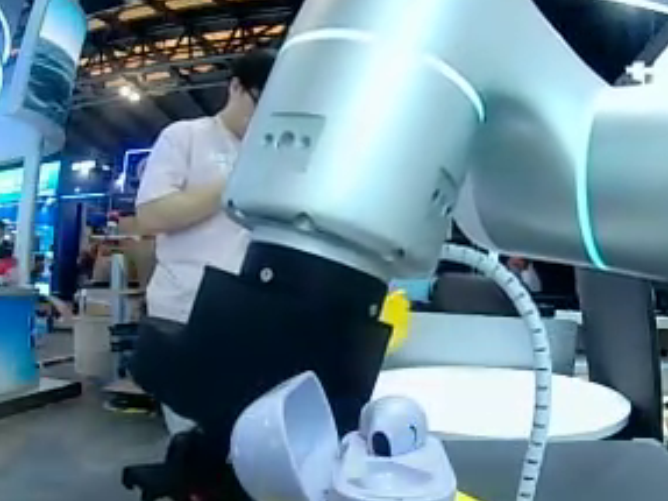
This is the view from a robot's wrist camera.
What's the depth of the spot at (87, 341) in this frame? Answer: 364.0 centimetres
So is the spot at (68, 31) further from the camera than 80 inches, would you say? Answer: yep
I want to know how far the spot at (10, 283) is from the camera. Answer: 294.1 centimetres
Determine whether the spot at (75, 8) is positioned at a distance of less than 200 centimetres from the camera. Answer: nope
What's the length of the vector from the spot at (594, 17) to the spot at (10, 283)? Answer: 529.8 centimetres
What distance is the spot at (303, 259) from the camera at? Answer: 17.9 centimetres
